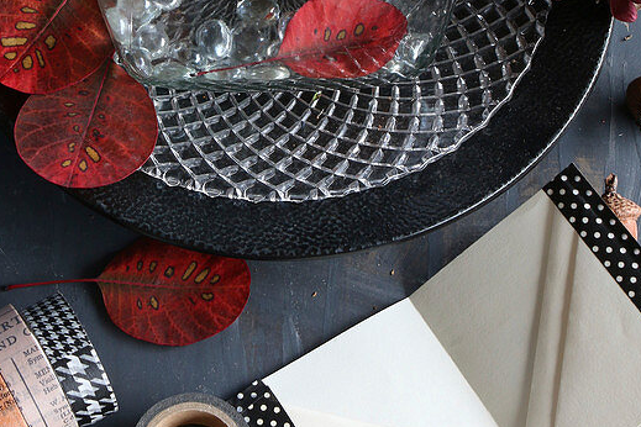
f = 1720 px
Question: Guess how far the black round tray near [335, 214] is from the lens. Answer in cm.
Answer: about 78.3 centimetres

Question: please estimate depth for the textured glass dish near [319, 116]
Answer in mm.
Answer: about 819 millimetres

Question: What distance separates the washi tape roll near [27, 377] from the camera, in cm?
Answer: about 76.5 centimetres

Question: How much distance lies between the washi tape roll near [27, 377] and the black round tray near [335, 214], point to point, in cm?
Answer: about 15.5 centimetres

